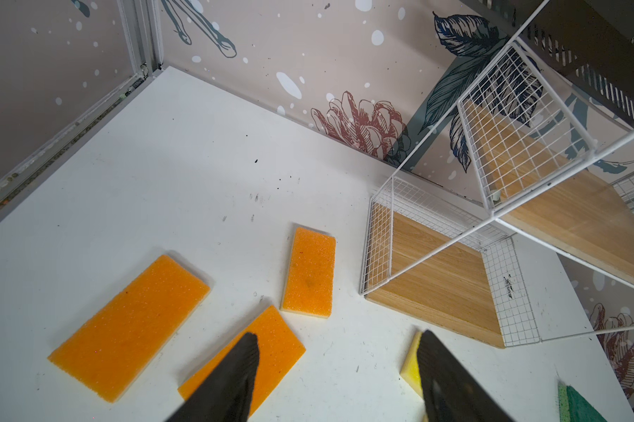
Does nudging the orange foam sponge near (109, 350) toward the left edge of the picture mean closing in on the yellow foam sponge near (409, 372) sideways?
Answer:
No
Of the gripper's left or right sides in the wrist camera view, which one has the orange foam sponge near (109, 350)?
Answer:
Left
